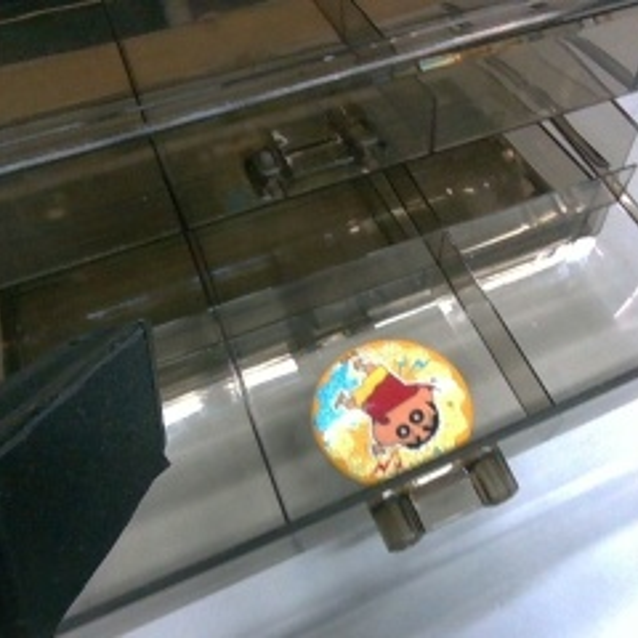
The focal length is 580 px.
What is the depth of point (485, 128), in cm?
16.8
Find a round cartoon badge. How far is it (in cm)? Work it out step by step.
Pixel: (394, 408)
Edge pixels: (317, 439), (459, 373)
Apparent span = √((459 − 317)² + (439 − 373)²) = 157 px
Physical span ≈ 4.3 cm
Distance = focal length × physical span ÷ apparent span = 580 × 4.3 ÷ 157 = 15.9 cm
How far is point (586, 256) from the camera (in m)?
0.23
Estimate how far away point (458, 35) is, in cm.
14.1
